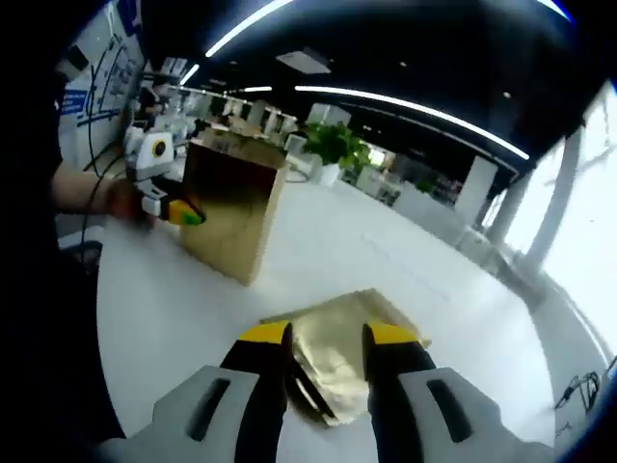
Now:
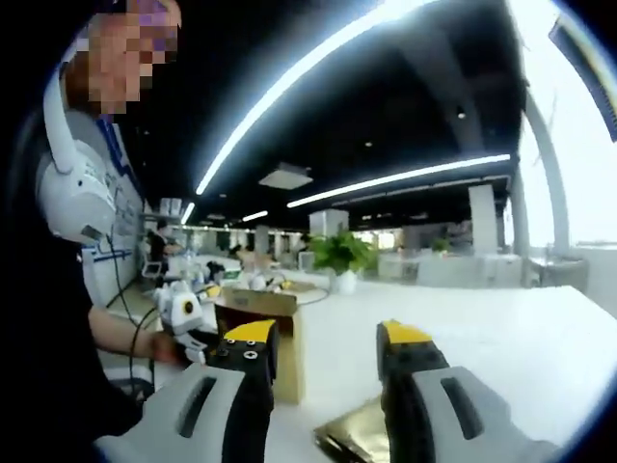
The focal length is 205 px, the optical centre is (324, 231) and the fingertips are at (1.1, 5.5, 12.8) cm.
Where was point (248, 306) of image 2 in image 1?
[227, 151]
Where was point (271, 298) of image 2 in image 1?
[257, 146]
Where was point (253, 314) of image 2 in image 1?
[231, 158]
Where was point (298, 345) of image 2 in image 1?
[269, 214]
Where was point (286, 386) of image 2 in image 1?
[242, 261]
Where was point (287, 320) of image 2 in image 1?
[270, 175]
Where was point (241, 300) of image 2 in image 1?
[222, 144]
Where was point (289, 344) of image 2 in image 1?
[263, 207]
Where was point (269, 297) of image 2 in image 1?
[255, 145]
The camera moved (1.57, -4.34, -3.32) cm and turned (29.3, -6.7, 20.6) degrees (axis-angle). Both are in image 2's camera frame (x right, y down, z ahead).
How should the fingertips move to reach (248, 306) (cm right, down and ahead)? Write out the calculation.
In image 1: (227, 151)
Lens distortion: too large to triangulate
Depth by eye: about 25.1 cm
Right of the camera: about -10.3 cm
Down from the camera: about 10.1 cm
From the fingertips = (right, down, depth) - fingertips = (-10.3, 10.1, 25.1) - (1.1, 5.5, 12.8) = (-11.4, 4.6, 12.3) cm
Between the fingers? no
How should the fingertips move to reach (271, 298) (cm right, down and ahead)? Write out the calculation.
In image 1: (257, 146)
Lens distortion: too large to triangulate
Depth by eye: about 25.0 cm
Right of the camera: about -6.9 cm
Down from the camera: about 8.7 cm
From the fingertips = (right, down, depth) - fingertips = (-6.9, 8.7, 25.0) - (1.1, 5.5, 12.8) = (-8.0, 3.2, 12.2) cm
Between the fingers? no
